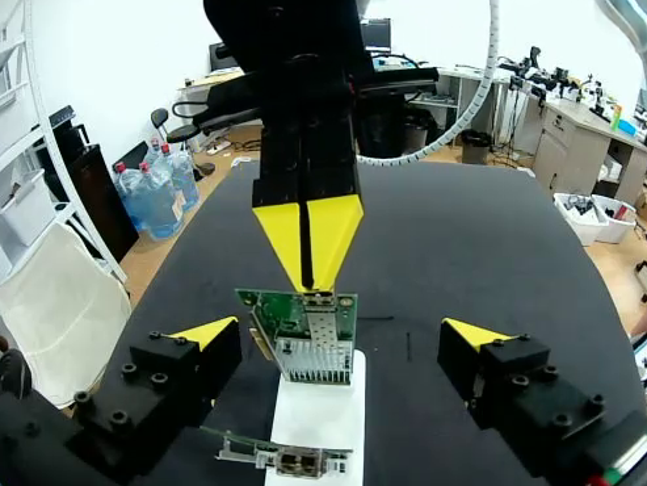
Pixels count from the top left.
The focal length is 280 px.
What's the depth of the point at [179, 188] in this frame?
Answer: 163.9 centimetres
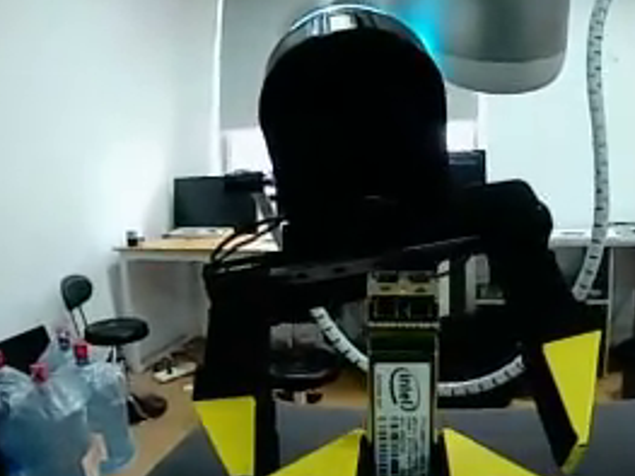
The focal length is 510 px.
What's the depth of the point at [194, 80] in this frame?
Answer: 324.1 centimetres
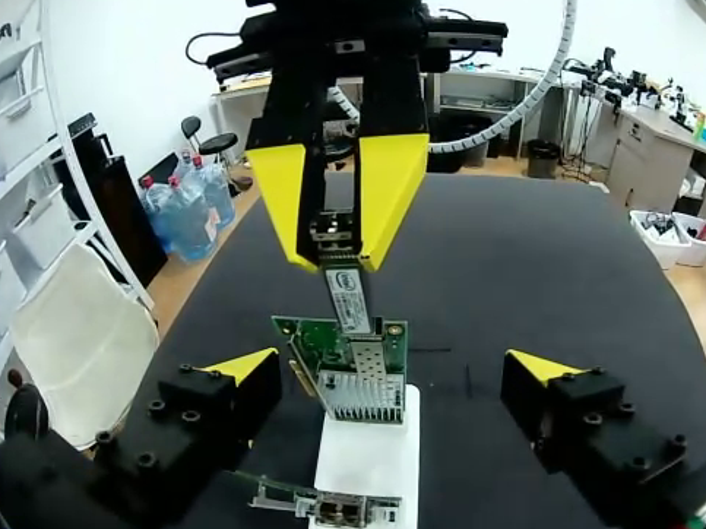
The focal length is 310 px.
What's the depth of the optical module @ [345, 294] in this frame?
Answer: 10.8 centimetres
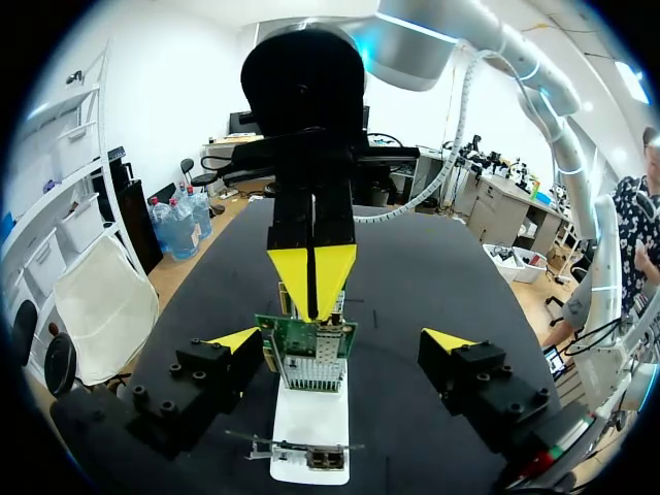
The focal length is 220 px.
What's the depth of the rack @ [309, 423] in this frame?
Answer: 17.8 centimetres
